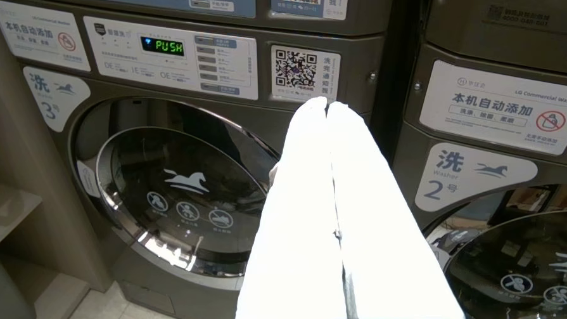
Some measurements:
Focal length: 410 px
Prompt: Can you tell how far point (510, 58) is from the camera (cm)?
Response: Its depth is about 49.7 cm.

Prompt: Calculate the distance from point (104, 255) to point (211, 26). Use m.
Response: Around 0.877 m, point to point.

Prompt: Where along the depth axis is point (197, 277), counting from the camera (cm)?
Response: Its depth is about 103.4 cm.

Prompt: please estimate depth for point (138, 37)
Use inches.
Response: 24.6 in, roughly.

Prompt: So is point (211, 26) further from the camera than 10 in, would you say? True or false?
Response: true

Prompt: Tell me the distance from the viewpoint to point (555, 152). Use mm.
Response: 559 mm.

